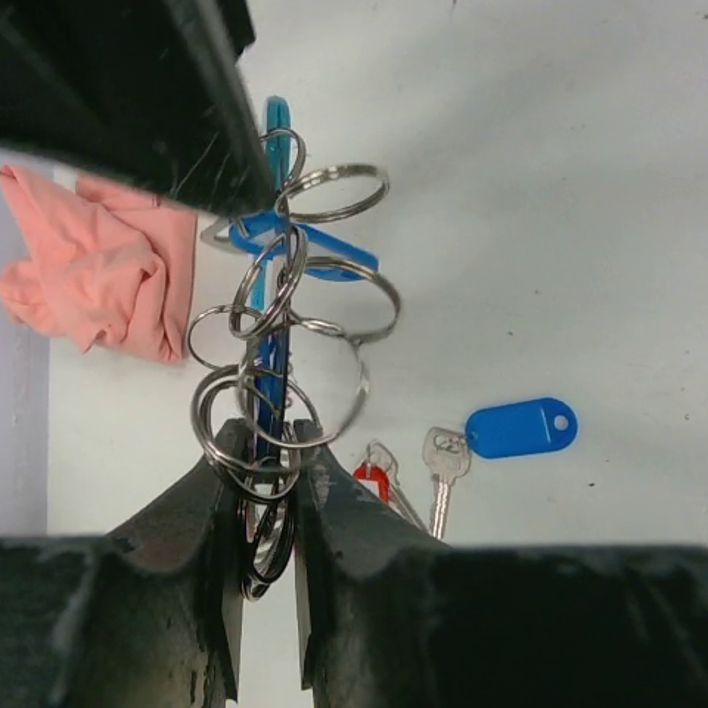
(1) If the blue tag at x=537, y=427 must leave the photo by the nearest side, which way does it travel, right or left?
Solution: right
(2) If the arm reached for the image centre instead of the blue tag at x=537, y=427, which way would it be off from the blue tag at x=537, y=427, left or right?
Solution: left
